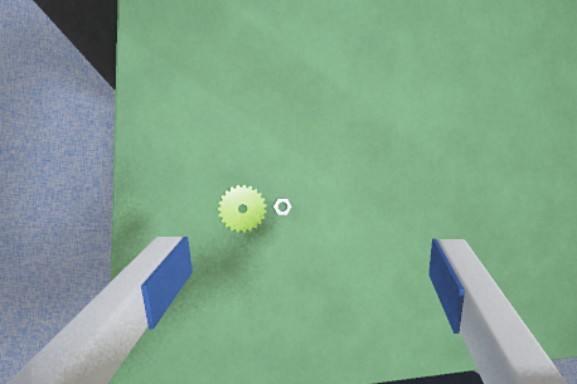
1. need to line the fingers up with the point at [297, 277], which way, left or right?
left
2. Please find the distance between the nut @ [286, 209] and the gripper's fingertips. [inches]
approx. 10.2 inches
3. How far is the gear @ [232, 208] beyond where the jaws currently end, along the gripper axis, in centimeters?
approx. 22.6 centimeters
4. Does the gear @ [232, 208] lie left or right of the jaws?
left
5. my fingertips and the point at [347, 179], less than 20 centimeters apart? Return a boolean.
false
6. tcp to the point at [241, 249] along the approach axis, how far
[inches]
approx. 8.8 inches
